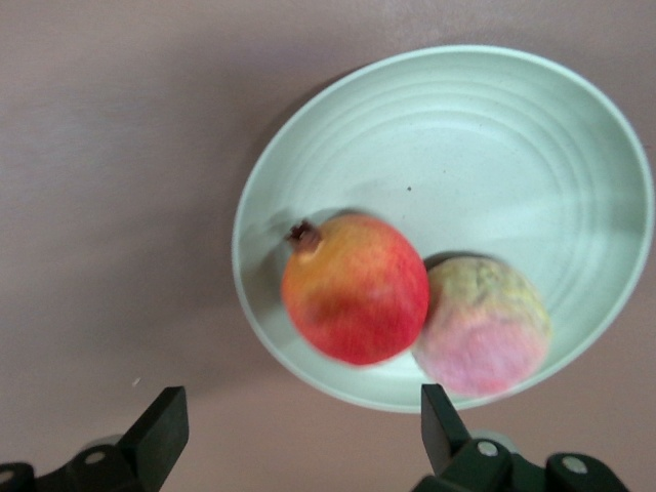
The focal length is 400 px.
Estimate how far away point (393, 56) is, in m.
0.196
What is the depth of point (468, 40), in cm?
19.1
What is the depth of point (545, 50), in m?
0.191
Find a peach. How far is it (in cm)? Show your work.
Pixel: (484, 338)
Edge pixels: (470, 395), (498, 263)
Span in the image = √((498 − 470)² + (395 − 263)²) = 135 px
True span ≈ 7.6 cm
Depth = focal length × true span / span in the image = 400 × 7.6 / 135 = 22.5 cm
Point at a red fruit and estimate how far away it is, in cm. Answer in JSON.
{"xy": [354, 289], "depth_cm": 19.3}
